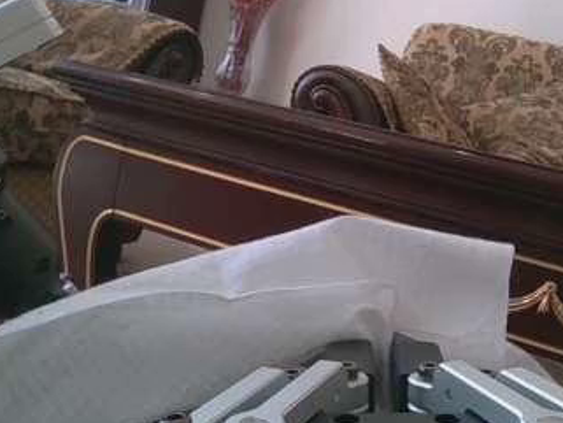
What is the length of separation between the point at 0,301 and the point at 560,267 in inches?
23.86

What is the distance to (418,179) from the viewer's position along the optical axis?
80.7cm

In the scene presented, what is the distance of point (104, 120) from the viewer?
1022mm

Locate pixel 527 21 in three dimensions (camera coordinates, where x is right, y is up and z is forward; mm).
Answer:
(1002, 776, 2707)

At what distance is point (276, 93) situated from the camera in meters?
3.188

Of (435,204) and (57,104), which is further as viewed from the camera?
(57,104)

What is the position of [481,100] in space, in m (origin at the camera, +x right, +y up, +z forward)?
(0.730, 0.405, 2.448)

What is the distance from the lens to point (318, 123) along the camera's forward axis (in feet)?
2.728

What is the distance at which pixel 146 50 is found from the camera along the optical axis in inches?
69.22

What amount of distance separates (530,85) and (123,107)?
181.1 cm

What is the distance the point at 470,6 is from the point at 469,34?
1.139ft

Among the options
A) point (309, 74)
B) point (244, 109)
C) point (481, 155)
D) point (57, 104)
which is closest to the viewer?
point (481, 155)

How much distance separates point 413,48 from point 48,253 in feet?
7.994

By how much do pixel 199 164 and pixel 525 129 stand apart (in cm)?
157.0

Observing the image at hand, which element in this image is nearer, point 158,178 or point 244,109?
point 244,109

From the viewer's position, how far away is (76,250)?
3.464 ft

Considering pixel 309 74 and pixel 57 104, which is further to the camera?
pixel 309 74

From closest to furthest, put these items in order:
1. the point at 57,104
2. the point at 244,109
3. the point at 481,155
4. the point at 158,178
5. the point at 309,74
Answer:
the point at 481,155 < the point at 244,109 < the point at 158,178 < the point at 57,104 < the point at 309,74

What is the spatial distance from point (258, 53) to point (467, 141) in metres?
1.364

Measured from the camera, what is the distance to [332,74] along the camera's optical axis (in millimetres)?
2101

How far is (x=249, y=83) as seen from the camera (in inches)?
126.93

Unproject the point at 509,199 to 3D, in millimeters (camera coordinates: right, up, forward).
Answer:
(258, 14, 758)

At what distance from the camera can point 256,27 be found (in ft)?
10.209
